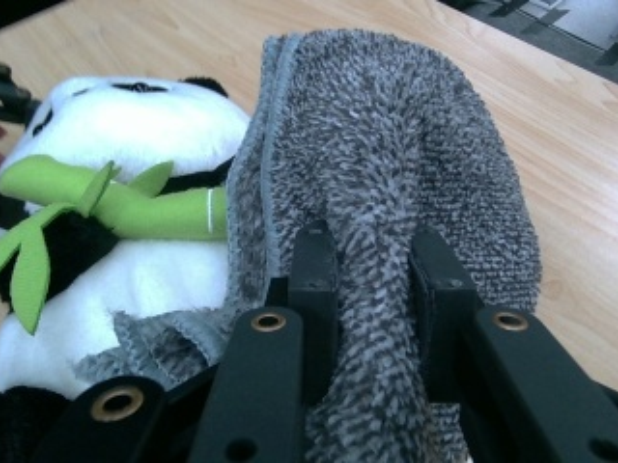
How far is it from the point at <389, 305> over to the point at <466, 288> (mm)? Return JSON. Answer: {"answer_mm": 15}
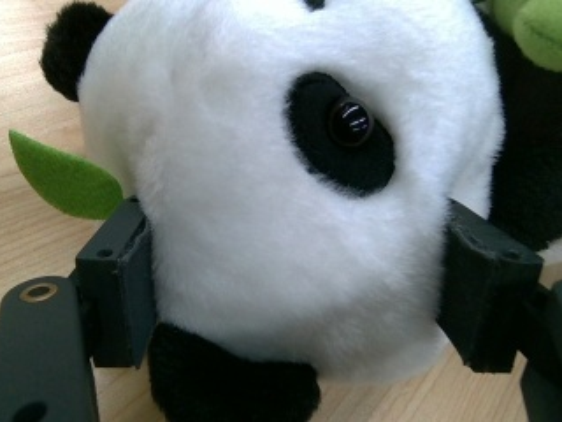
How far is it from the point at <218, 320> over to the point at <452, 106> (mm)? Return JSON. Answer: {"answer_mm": 77}
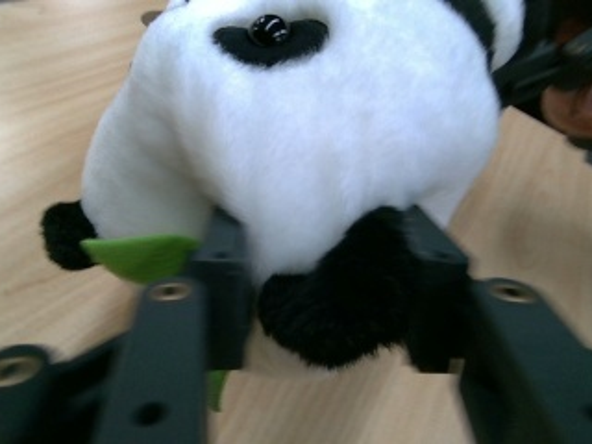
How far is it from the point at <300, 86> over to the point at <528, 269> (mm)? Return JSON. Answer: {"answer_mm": 281}
